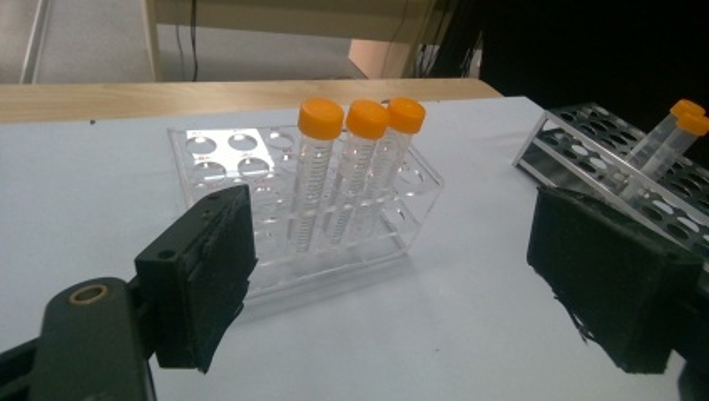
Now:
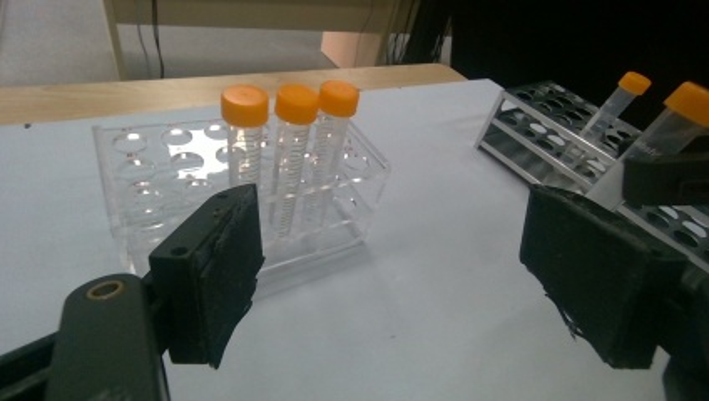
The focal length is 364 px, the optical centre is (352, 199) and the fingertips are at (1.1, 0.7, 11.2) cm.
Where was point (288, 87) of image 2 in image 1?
[361, 103]
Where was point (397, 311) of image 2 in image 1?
[440, 324]
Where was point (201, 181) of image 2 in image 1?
[265, 186]
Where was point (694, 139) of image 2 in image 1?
out of view
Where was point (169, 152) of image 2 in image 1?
[237, 157]
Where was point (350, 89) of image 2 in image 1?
[417, 107]
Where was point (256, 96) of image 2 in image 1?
[332, 110]
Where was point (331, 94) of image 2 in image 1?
[400, 111]
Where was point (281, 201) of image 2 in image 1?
[338, 211]
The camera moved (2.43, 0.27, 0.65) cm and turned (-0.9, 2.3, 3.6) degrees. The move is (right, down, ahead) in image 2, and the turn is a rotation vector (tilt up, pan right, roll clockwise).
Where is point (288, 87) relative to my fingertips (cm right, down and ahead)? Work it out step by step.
Match in image 1: (361, 103)
Lens distortion: small
Corrected for the turn = (361, 103) rotated by (0.9, -2.3, -3.6) degrees = (340, 97)
Parallax in x = 340 - 288 = 52 px
Pixels from centre = 340 - 352 = -12 px
Depth = (focal length × move right - pixels from centre × move ahead) / parallax = (364 × 2.43 - (-12) × 0.65) / 52 = (884.52 - (-7.8)) / 52 = 892.32 / 52 = 17.2 cm
Right of the camera = (x - centre x) × depth / focal length = (288 - 352) × 17.2 / 364 = -3.0 cm
Down from the camera = (y - centre y) × depth / focal length = (87 - 199) × 17.2 / 364 = -5.3 cm
From the fingertips = (right, down, depth) - fingertips = (-3.0, -5.3, 17.2) - (1.1, 0.7, 11.2) = (-4.1, -6.0, 6.0) cm
Between the fingers? no
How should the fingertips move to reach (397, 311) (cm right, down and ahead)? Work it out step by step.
Match in image 1: (440, 324)
Lens distortion: small
Corrected for the turn = (440, 324) rotated by (0.9, -2.3, -3.6) degrees = (432, 311)
Parallax in x = 432 - 397 = 35 px
Pixels from centre = 432 - 352 = 80 px
Depth = (focal length × move right - pixels from centre × move ahead) / parallax = (364 × 2.43 - 80 × 0.65) / 35 = (884.52 - 52) / 35 = 832.52 / 35 = 23.8 cm
Right of the camera = (x - centre x) × depth / focal length = (397 - 352) × 23.8 / 364 = 2.9 cm
Down from the camera = (y - centre y) × depth / focal length = (311 - 199) × 23.8 / 364 = 7.3 cm
From the fingertips = (right, down, depth) - fingertips = (2.9, 7.3, 23.8) - (1.1, 0.7, 11.2) = (1.8, 6.6, 12.6) cm
Between the fingers? no
